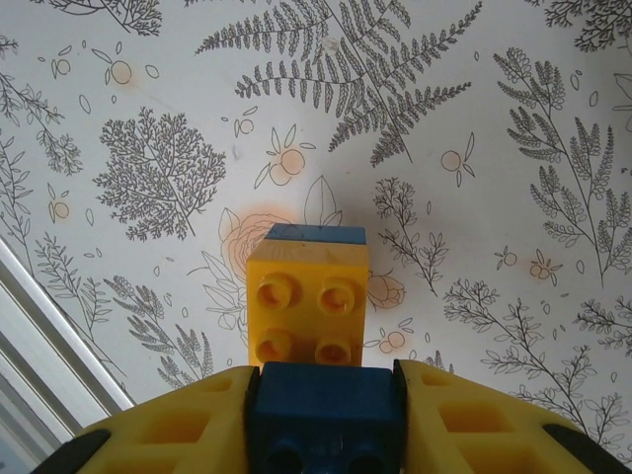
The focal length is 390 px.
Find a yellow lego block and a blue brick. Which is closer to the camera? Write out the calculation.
Yellow lego block: pixel (306, 286), depth ≈ 9.7 cm
Blue brick: pixel (317, 419), depth ≈ 7.7 cm
Depths: 7.7 < 9.7
Closer to the camera: blue brick
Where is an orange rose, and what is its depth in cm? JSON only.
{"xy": [387, 291], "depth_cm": 18.0}
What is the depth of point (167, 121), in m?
0.167
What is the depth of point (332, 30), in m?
0.151
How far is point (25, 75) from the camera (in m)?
0.166
